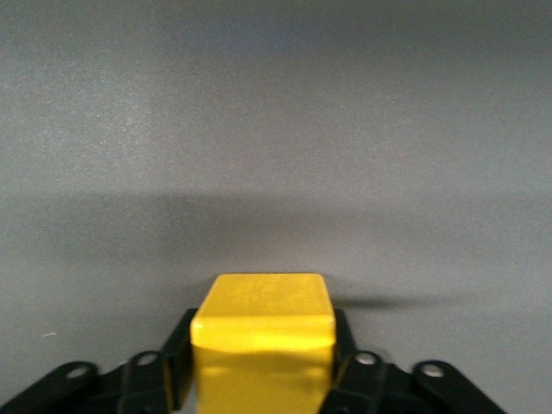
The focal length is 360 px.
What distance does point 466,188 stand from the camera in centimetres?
16.1

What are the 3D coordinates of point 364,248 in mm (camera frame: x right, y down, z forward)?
(41, 19, 166)

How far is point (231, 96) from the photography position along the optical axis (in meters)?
0.16

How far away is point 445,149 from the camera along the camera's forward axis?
0.16 m

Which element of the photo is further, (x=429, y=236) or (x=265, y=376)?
(x=429, y=236)

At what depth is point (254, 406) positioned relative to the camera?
0.12 m

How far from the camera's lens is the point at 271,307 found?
13.1 centimetres

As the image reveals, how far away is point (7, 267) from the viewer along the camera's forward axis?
170mm

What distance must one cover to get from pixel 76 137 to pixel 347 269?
138mm

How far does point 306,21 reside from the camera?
0.15 m

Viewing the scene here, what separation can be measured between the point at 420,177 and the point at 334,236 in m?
0.05

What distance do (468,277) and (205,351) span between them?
12.5 centimetres

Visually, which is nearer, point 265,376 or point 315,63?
point 265,376

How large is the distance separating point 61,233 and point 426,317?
0.583ft

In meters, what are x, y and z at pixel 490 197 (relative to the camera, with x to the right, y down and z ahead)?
(0.099, -0.004, 0.162)

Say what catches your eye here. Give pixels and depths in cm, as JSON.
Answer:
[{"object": "block", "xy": [264, 347], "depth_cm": 12.1}]

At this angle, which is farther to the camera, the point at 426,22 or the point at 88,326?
the point at 88,326

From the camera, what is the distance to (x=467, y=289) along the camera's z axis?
0.17 metres
